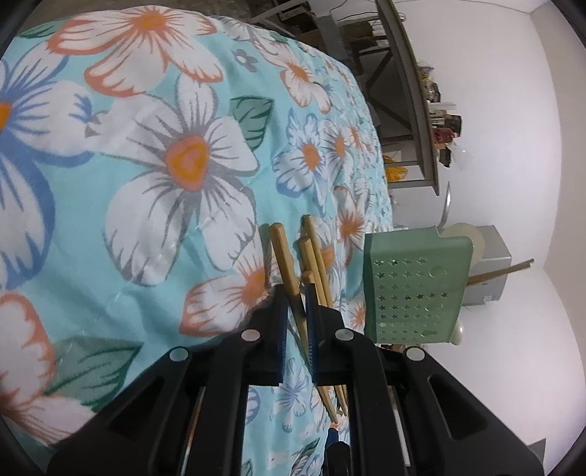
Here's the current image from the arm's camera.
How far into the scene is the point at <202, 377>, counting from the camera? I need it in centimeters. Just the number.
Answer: 6.1
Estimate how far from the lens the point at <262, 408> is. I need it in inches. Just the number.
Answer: 3.5
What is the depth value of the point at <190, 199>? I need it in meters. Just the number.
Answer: 0.065
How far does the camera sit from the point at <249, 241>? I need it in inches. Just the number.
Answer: 3.5
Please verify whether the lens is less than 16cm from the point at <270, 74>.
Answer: Yes.
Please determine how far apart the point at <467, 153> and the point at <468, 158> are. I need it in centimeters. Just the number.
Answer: 5.9
